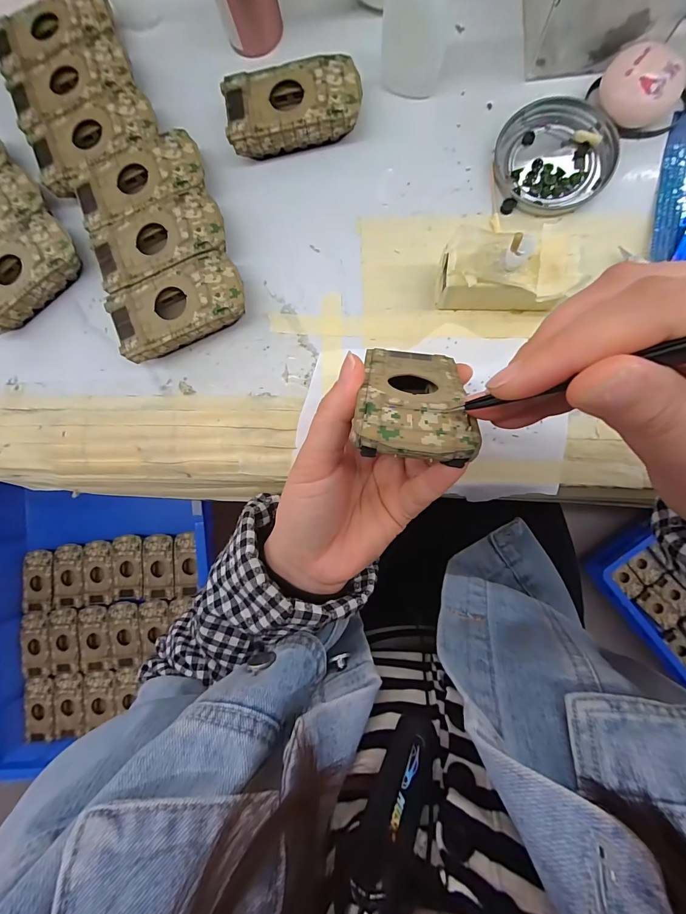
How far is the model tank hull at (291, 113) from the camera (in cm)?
26.3
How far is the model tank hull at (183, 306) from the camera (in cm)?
26.4
